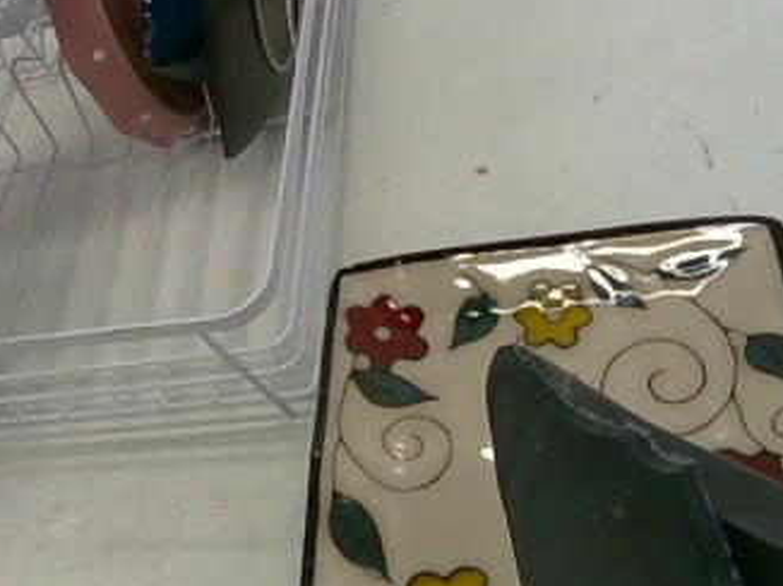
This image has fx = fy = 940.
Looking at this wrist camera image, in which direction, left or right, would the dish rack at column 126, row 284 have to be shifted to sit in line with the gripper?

Right.

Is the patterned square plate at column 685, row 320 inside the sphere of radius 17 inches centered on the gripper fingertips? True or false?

True.

